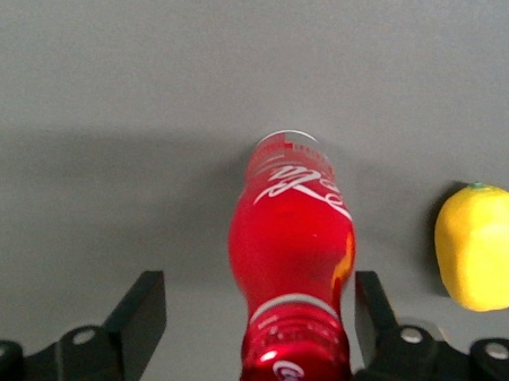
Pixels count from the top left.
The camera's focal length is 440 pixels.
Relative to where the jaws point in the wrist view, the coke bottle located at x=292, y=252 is 1.7 cm up.
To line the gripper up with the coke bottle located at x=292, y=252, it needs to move 1.3 cm to the right.
